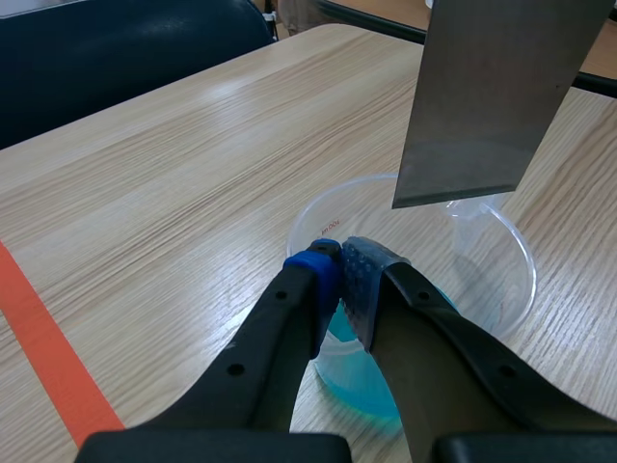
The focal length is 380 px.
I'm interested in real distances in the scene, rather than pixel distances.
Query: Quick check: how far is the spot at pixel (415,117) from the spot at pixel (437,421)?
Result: They're about 68 millimeters apart.
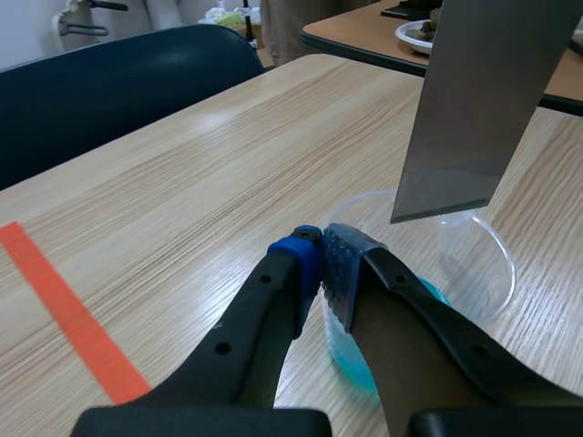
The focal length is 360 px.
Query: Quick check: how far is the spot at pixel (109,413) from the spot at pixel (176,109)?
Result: They're about 521 millimeters apart.
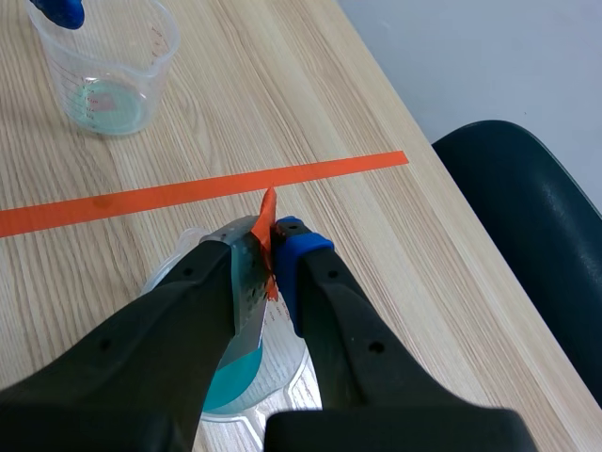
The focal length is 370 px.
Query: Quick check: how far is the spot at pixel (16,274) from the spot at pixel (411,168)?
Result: They're about 412 millimeters apart.
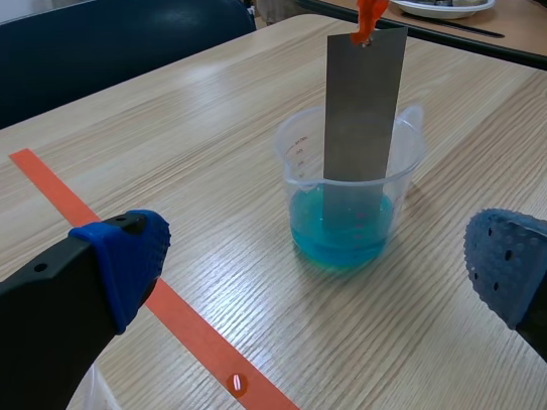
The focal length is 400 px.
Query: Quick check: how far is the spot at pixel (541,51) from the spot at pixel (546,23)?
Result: They're about 129 millimeters apart.
